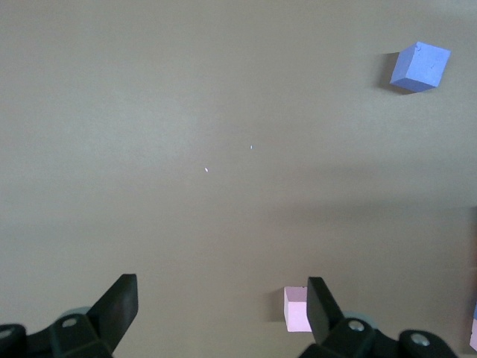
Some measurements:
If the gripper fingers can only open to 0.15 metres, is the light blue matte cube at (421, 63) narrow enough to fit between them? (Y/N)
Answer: Y
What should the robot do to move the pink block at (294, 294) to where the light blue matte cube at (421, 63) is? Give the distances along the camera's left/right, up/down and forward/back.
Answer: right by 0.20 metres, up by 0.43 metres and back by 0.09 metres
